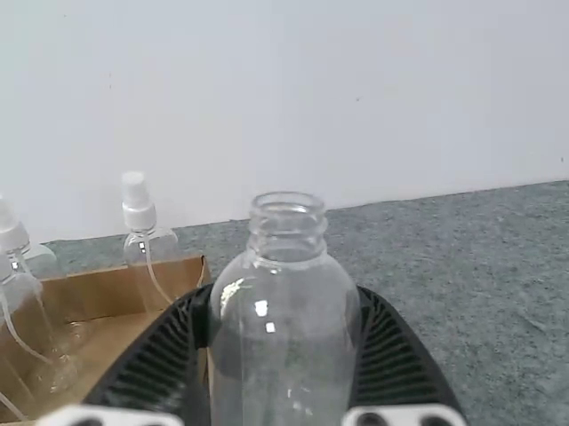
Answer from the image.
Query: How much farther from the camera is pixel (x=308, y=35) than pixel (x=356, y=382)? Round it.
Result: Pixel (x=308, y=35) sits 32cm further back.
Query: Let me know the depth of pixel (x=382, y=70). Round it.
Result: About 42cm from the camera.
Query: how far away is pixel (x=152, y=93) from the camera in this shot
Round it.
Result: The camera is 44cm from pixel (x=152, y=93).
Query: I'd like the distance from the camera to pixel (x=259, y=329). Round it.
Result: Somewhere near 10cm.
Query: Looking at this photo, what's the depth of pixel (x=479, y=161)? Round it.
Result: I'd say 46cm.
